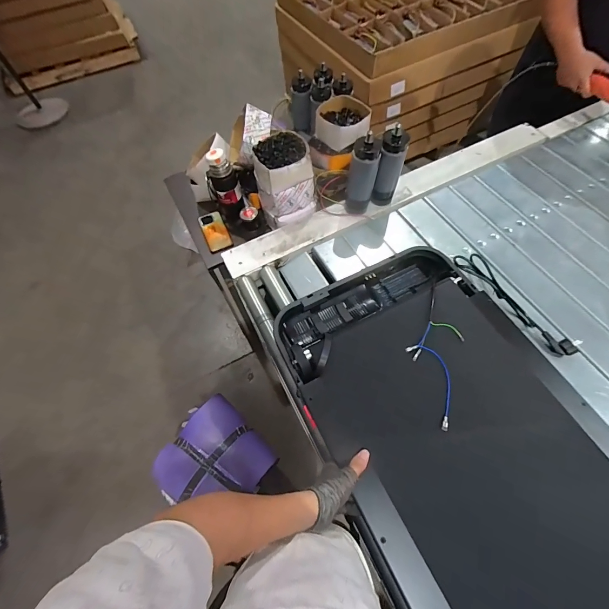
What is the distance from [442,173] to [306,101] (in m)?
0.53

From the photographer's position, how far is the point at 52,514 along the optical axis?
1181 mm

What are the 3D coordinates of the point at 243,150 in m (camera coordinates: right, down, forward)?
(-0.183, -0.463, 0.907)

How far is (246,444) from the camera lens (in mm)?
1033

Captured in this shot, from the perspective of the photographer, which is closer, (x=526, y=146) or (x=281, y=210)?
(x=281, y=210)

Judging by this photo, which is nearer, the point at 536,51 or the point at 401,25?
the point at 536,51

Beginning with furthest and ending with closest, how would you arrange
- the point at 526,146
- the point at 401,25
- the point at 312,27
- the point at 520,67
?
1. the point at 312,27
2. the point at 401,25
3. the point at 520,67
4. the point at 526,146

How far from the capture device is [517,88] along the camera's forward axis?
3.952 ft

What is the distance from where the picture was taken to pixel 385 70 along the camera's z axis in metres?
1.36

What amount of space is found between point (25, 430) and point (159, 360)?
541 millimetres

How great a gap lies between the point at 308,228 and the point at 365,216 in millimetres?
180

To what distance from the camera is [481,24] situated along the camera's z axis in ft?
4.62

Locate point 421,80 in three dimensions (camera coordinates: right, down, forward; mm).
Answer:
(570, -1098, 1483)

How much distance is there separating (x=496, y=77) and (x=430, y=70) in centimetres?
46.4

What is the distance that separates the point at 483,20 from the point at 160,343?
2.19 meters

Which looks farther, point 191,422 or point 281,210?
point 191,422

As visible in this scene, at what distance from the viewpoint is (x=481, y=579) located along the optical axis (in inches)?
29.44

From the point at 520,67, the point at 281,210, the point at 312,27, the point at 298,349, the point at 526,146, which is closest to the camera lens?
the point at 298,349

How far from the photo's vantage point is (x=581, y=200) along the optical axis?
89.2 cm

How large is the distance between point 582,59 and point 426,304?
98.7 centimetres

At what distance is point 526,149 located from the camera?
1.01 m

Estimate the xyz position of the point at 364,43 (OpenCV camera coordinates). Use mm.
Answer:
(268, -1177, 1359)

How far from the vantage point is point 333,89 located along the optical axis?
1035mm
